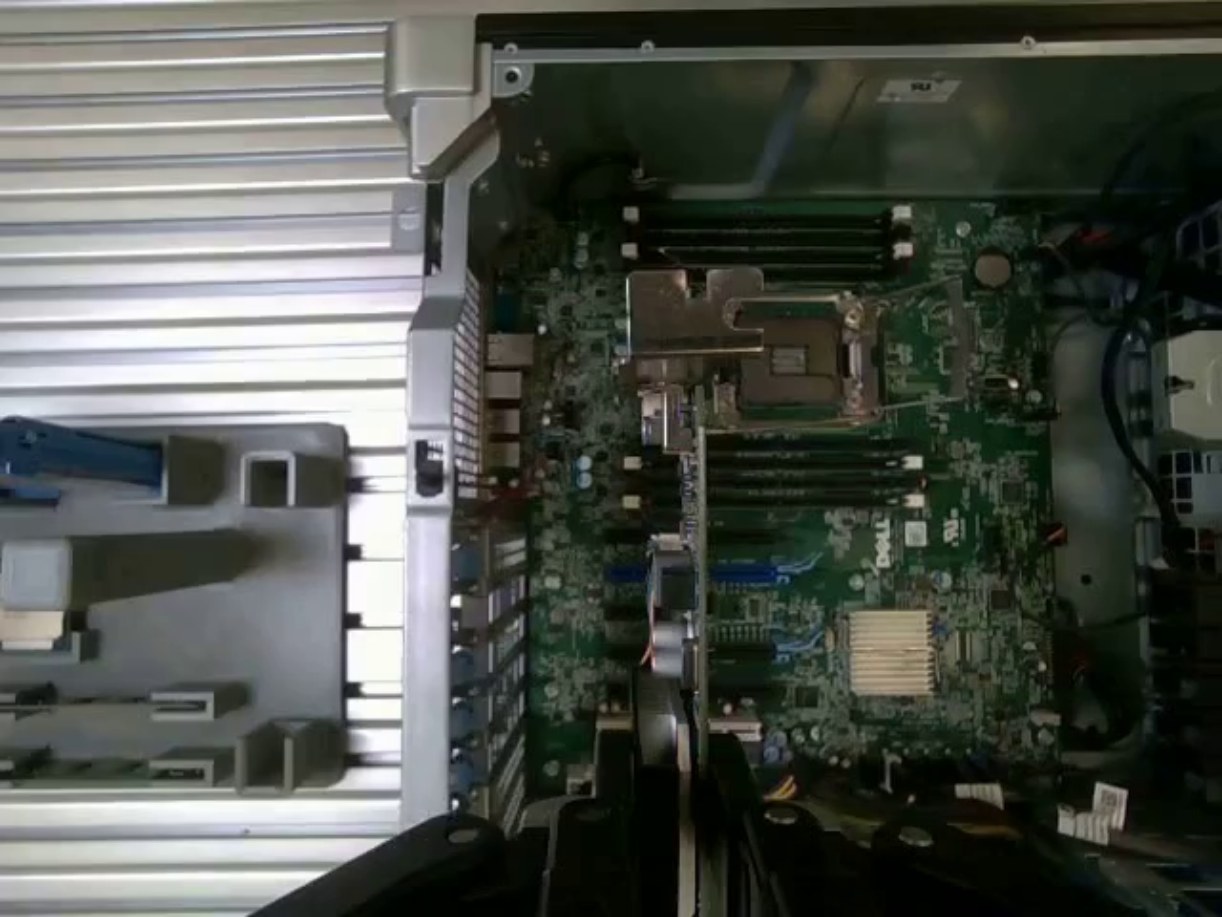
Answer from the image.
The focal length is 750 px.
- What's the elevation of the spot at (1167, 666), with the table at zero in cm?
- 5.9 cm.
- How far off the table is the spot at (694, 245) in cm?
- 1.5 cm.
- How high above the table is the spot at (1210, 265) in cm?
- 4.1 cm.
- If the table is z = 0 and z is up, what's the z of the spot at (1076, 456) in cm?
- 0.0 cm.
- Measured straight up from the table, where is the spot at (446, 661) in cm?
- 16.6 cm.
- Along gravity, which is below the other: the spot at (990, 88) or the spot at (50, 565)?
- The spot at (990, 88).
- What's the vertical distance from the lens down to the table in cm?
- 42.6 cm.
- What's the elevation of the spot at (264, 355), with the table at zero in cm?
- 0.0 cm.
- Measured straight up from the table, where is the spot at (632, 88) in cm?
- 13.8 cm.
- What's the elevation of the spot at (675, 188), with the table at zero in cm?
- 2.3 cm.
